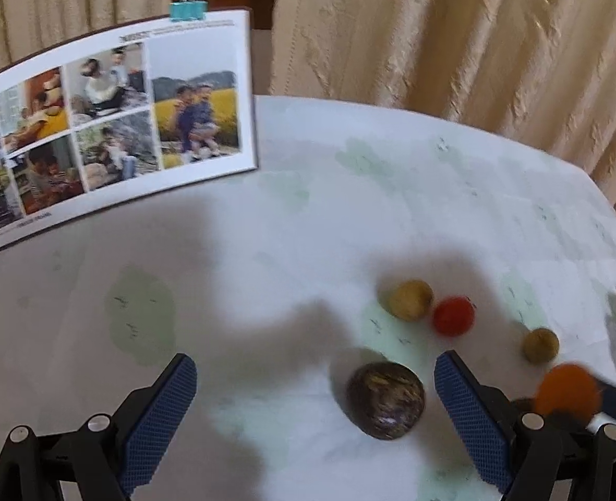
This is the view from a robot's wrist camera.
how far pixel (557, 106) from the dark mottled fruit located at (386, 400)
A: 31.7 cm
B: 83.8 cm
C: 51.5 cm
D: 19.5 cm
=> B
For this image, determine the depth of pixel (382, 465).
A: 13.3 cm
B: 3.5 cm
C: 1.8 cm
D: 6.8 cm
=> A
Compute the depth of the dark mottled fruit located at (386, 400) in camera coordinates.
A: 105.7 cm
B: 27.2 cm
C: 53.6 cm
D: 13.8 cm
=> D
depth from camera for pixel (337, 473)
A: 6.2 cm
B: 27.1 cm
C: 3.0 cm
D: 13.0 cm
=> D
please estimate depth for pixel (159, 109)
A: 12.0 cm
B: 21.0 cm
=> B
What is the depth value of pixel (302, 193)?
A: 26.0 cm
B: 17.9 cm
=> A
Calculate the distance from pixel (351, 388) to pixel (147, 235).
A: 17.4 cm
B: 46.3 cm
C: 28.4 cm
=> A
